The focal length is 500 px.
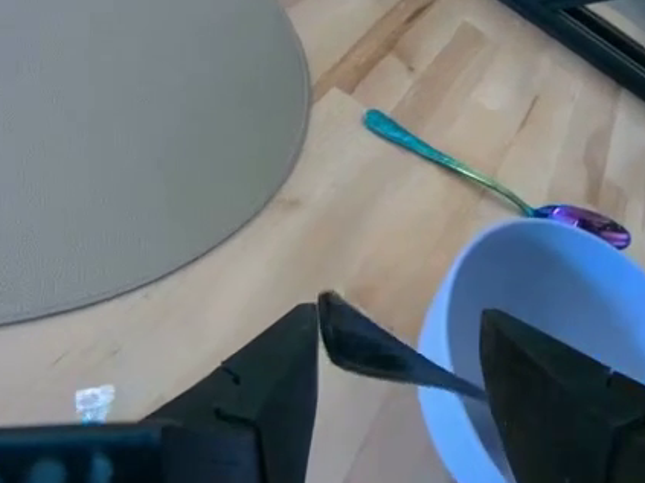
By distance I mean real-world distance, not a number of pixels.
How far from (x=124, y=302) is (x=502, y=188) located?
25.8 centimetres

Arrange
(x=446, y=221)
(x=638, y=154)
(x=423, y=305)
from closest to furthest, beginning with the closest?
1. (x=423, y=305)
2. (x=446, y=221)
3. (x=638, y=154)

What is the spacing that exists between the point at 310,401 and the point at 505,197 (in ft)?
0.966

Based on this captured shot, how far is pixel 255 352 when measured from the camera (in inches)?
3.23

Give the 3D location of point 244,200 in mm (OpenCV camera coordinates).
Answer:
(-42, -23, 278)

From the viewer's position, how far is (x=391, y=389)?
0.246 metres

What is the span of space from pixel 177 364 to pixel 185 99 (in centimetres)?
16.2

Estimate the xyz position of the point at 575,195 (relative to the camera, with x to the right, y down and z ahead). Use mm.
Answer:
(203, -37, 380)

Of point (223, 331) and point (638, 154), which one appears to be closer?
point (223, 331)

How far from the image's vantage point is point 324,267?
0.272m

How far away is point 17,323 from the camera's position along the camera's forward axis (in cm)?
21.2

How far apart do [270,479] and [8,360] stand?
179 millimetres

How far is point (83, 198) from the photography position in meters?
0.249

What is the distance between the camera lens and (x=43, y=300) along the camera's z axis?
219mm

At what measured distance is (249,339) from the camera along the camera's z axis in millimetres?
238

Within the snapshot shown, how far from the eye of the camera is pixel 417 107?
37.3cm

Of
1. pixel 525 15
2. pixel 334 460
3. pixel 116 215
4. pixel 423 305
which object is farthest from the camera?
pixel 525 15

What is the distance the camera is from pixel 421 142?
0.348 m

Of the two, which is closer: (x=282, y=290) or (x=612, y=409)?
(x=612, y=409)

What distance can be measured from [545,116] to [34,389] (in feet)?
1.382

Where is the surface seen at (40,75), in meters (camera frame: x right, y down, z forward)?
(-0.153, -0.090, 0.279)

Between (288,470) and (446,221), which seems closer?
(288,470)

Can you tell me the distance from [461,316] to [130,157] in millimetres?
192
